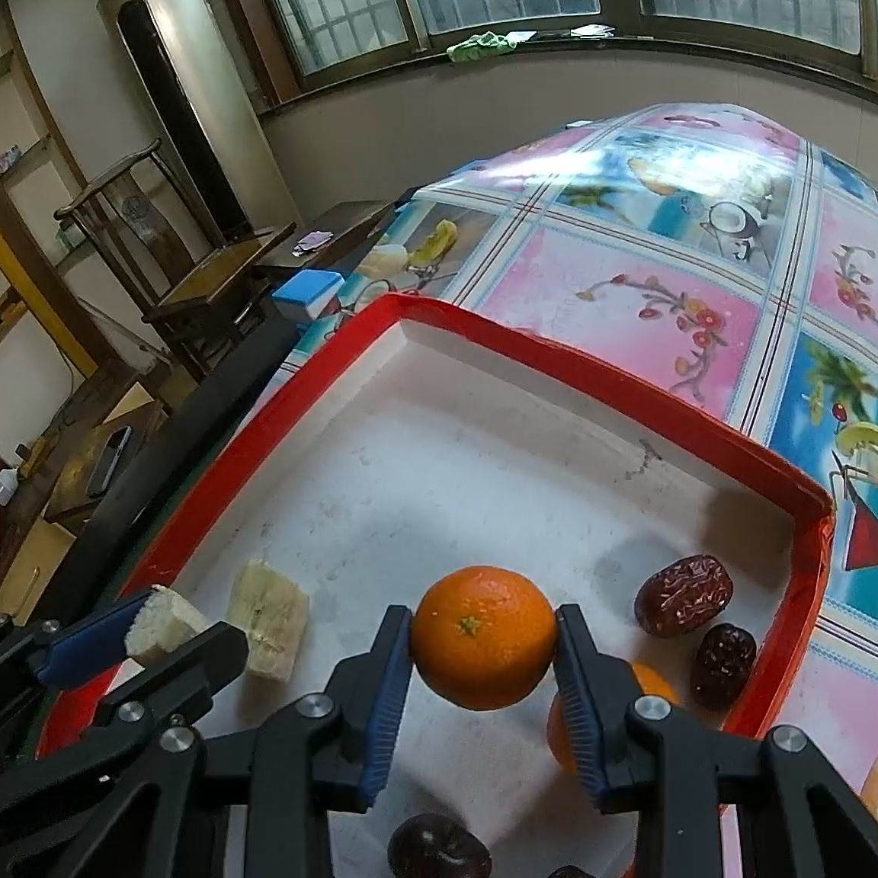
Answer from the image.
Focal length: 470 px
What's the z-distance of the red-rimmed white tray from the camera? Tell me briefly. Close to 14.7 cm.
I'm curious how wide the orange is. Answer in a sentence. It's about 3.3 cm across.
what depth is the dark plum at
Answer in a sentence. It's 9.4 cm away.
